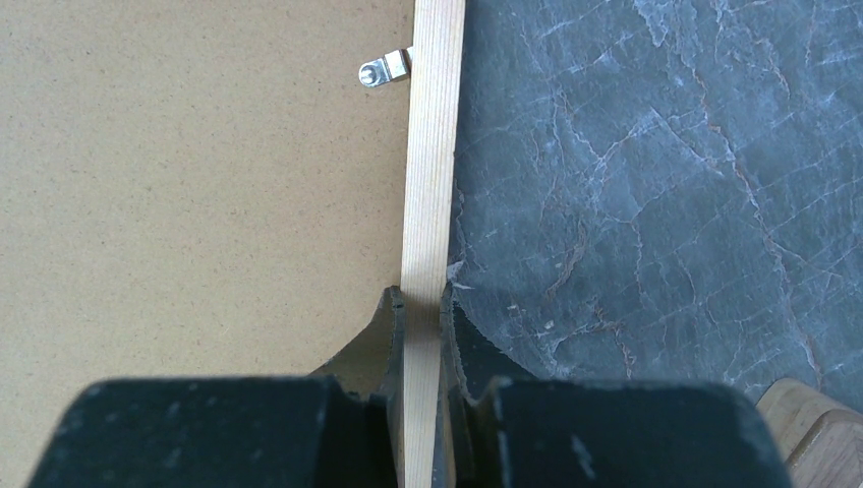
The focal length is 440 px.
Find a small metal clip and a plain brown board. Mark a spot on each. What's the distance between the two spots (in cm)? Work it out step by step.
Small metal clip: at (388, 68), depth ≈ 14.1 cm
Plain brown board: at (202, 144), depth ≈ 14.8 cm
Difference across the image ≈ 6.8 cm
Depth difference = 14.8 − 14.1 = 0.7 cm
Distance = √(difference across the image² + depth difference²) = √(6.8² + 0.7²) = 6.8 cm
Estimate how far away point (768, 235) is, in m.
0.159
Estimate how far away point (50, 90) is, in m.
0.146
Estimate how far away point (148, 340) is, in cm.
16.2
